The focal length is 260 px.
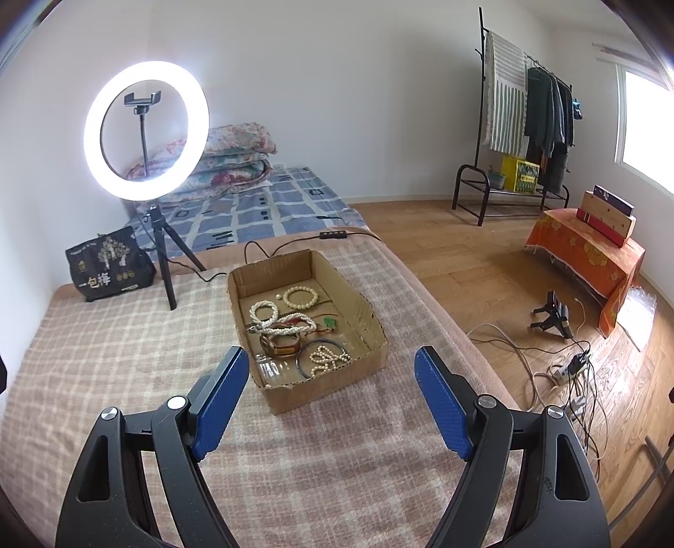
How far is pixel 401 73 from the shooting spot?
4.307 feet

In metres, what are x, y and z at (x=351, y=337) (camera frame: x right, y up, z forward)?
(0.029, -0.084, 0.374)

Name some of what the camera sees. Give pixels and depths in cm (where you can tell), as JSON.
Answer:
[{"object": "power strip", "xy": [568, 366]}, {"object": "small green pendant", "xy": [330, 323], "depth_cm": 39.5}, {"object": "dark bangle", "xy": [307, 358]}, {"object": "tripod", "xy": [145, 126]}, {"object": "shallow cardboard box", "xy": [371, 314], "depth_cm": 34.7}]

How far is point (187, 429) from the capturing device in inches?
2.45

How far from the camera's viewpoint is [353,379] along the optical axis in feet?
0.987

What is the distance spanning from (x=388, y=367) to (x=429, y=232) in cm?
128.1

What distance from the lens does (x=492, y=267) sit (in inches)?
44.55

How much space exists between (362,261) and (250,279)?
0.779ft

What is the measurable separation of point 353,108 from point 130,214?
145.6cm

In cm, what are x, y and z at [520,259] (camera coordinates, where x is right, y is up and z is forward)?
(109.2, 12.4, 120.6)

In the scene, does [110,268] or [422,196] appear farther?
[422,196]

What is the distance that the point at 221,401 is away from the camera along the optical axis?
0.264 feet

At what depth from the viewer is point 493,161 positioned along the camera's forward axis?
160.6 cm

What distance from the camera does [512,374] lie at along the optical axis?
2.092 ft

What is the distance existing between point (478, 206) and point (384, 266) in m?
1.776

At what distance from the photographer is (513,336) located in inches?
30.14

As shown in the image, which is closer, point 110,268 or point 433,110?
point 110,268

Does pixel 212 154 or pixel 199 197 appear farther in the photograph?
pixel 199 197
